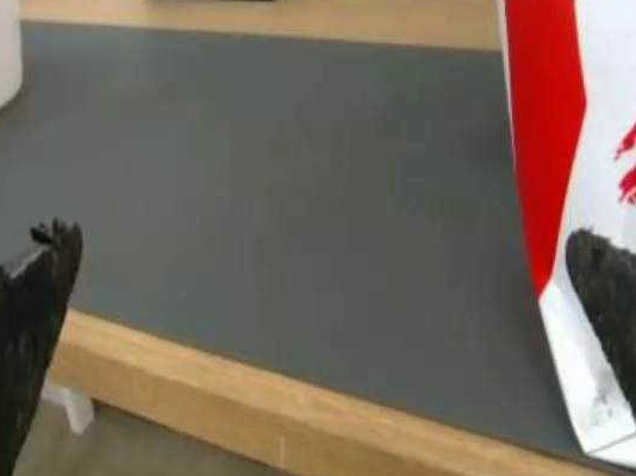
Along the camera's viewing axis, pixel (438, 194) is 0.37 meters out.
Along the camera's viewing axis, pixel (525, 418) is 0.24 meters out.
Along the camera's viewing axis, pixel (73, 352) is 0.28 meters out.
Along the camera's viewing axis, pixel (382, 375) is 0.26 meters out.
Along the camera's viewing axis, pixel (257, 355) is 0.27 meters out.
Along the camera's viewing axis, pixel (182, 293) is 0.30 meters out.
